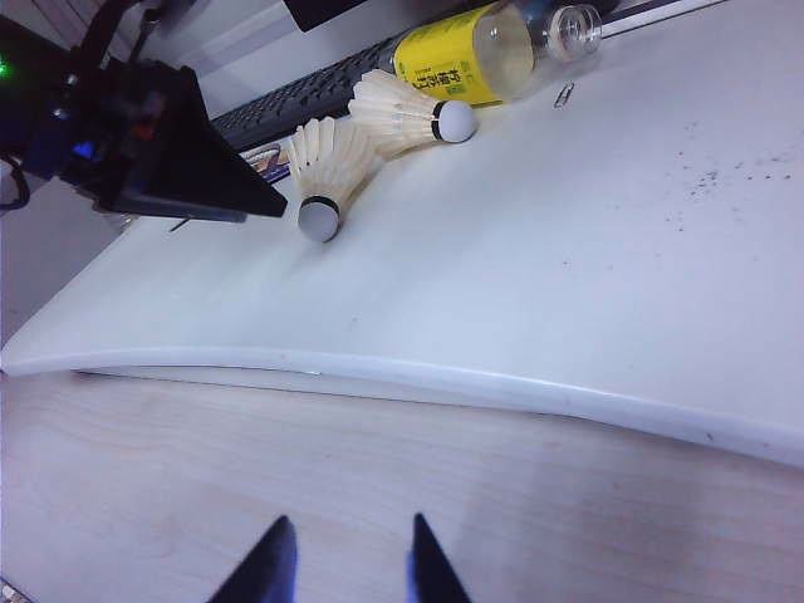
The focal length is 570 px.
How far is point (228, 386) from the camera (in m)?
0.42
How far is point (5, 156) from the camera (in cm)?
25.8
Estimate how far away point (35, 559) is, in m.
0.37
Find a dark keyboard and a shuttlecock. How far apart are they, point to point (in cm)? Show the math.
Dark keyboard: pixel (271, 116), depth ≈ 64.0 cm
Shuttlecock: pixel (403, 118), depth ≈ 39.6 cm
Gap in the image plane ≈ 17.0 cm
Depth gap = 64.0 - 39.6 = 24.4 cm
Total distance = √(gap in the image plane² + depth gap²) = √(17.0² + 24.4²) = 29.7 cm
